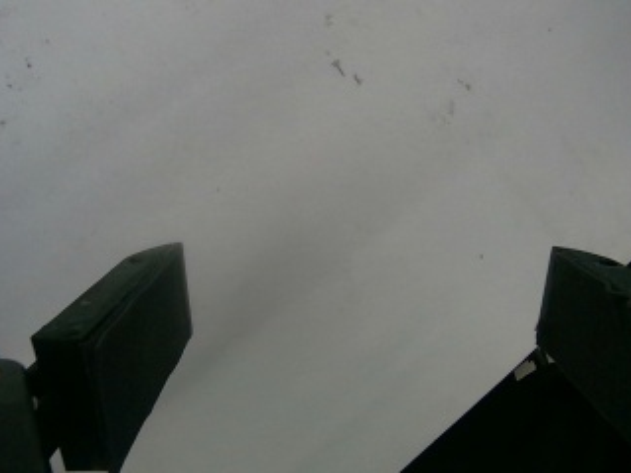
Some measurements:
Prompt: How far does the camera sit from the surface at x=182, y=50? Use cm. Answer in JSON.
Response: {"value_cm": 17.6}

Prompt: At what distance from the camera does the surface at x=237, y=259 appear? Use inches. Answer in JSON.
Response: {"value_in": 7.2}

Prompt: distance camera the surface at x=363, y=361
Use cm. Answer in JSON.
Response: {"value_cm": 19.2}

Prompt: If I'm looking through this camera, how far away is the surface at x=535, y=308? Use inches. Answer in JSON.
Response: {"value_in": 8.1}

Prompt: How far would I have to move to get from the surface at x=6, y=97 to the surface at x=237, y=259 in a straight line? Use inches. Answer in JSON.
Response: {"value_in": 4.3}

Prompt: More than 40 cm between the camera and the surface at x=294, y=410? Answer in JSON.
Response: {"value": false}

